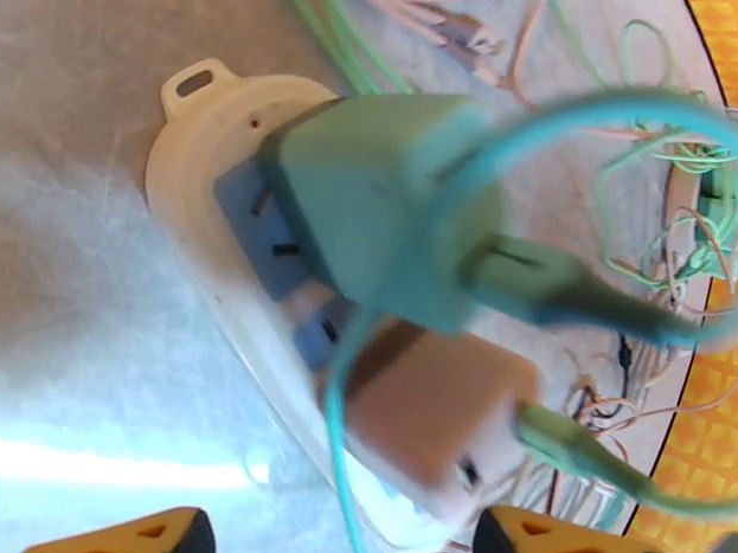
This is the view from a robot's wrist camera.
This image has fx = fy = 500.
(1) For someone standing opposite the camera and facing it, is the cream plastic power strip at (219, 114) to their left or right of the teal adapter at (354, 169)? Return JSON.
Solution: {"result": "right"}
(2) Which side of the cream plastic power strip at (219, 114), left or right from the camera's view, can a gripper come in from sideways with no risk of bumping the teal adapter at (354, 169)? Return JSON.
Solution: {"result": "left"}
